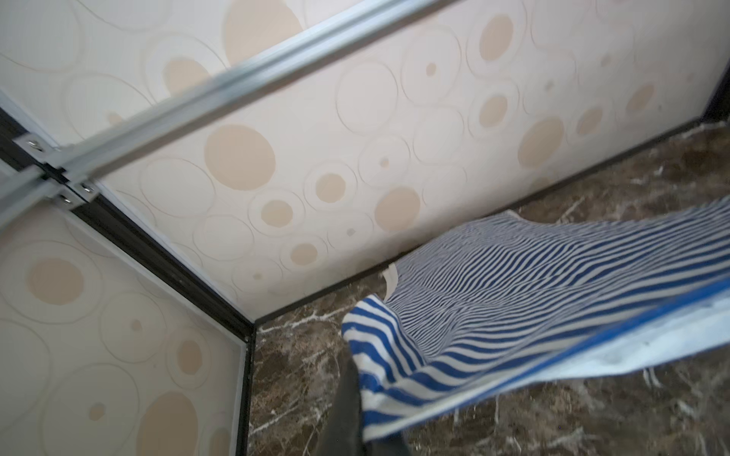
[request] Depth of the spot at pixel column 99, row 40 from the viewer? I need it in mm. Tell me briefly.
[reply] About 293 mm.
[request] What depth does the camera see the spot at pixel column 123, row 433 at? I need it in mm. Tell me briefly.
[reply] About 321 mm.
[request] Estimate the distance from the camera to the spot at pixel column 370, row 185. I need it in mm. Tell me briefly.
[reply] Estimated at 497 mm.
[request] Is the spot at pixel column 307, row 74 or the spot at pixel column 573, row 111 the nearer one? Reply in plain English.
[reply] The spot at pixel column 307, row 74, by the look of it.
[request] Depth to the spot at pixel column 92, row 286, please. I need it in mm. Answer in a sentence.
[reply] It's 352 mm away.
